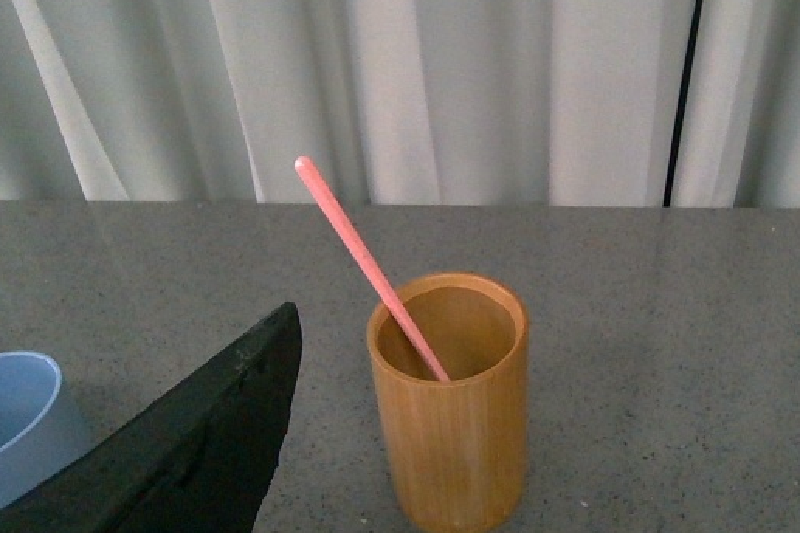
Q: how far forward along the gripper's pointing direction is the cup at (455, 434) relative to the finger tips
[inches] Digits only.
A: 4.6
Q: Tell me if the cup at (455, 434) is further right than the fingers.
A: no
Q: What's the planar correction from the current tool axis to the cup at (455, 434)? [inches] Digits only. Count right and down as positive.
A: -1.0, 7.1
